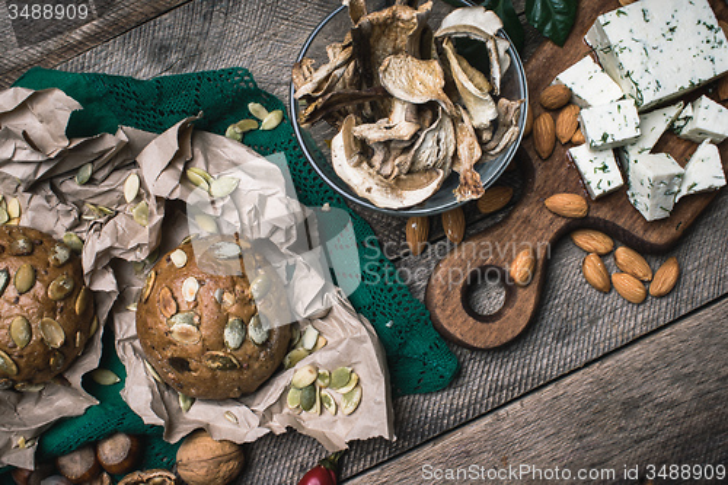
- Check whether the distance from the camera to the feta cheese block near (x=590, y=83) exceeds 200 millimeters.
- yes
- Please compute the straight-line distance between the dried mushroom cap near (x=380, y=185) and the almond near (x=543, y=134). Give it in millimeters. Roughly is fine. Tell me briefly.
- About 100 millimeters, straight-line.
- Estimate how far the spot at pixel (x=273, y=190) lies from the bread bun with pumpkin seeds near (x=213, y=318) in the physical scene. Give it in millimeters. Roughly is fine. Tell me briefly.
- About 70 millimeters, straight-line.
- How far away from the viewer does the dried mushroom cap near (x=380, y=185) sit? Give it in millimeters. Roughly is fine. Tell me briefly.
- Looks like 320 millimeters.
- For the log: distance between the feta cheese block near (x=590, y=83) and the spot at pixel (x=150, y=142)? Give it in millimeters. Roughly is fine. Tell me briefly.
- ~227 millimeters
